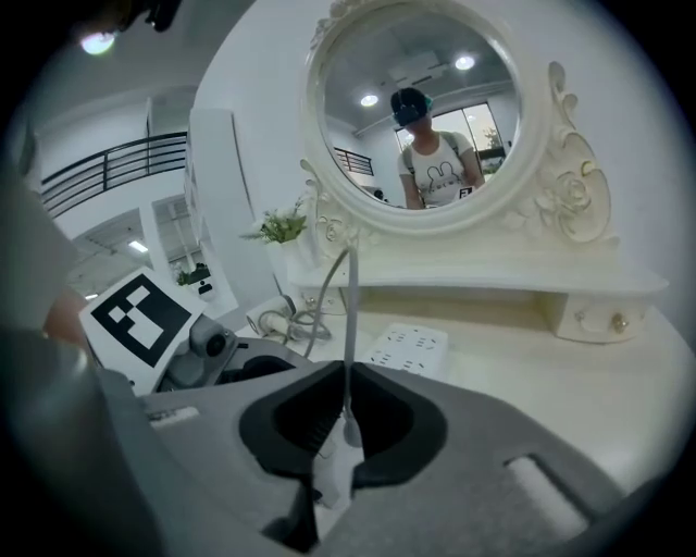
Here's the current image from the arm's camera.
Tell me the distance from the camera to the point at x=397, y=332. Reply in plain English. -> It's about 23.0 cm away.
Which one is less deep in the scene, the point at x=251, y=296 or the point at x=447, y=364? Reply in plain English. -> Going with the point at x=447, y=364.
How far apart are the point at x=397, y=332 and the point at x=251, y=296 in real space, point to point? Reply in plain English. -> 82.0 cm
